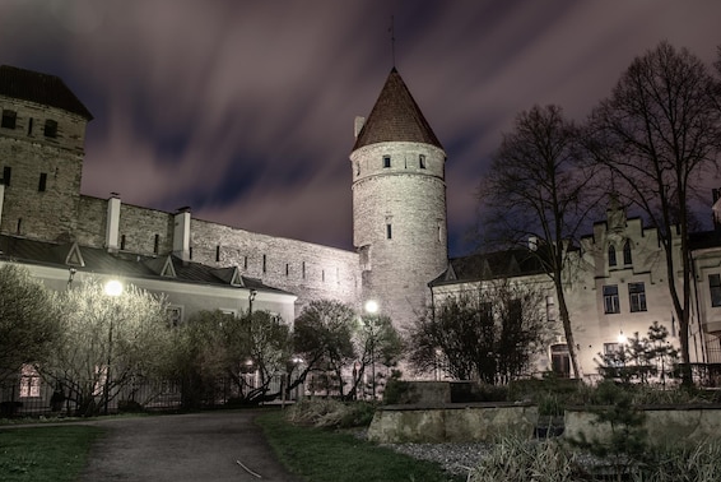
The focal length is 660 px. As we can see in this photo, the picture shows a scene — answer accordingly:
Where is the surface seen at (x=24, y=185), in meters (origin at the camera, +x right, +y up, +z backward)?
(-19.22, 3.17, -38.48)

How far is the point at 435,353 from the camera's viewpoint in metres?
30.6

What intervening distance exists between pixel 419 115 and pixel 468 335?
1105 inches

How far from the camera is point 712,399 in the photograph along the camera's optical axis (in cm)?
1348

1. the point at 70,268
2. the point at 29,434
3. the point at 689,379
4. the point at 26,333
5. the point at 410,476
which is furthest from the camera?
the point at 70,268

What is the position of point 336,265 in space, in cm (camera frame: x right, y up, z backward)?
(-174, -184, -4930)

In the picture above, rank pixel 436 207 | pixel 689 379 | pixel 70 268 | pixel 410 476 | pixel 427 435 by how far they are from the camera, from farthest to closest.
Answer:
pixel 436 207
pixel 70 268
pixel 689 379
pixel 427 435
pixel 410 476

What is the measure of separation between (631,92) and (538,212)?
6612mm

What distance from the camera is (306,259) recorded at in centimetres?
4812

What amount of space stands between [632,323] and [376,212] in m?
20.6

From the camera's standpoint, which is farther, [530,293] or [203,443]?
[530,293]

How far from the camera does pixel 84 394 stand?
21.7 metres

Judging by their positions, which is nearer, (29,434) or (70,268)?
(29,434)

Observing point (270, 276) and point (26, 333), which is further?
point (270, 276)

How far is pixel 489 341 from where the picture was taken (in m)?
26.8

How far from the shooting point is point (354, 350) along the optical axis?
127 ft

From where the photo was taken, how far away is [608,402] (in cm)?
1068

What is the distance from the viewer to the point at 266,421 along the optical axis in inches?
665

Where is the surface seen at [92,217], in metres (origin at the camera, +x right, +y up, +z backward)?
(-15.53, 1.36, -38.84)

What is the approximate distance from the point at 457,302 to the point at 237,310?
40.1 feet

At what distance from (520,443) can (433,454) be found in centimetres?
283

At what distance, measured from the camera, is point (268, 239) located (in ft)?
152

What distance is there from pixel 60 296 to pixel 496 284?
770 inches
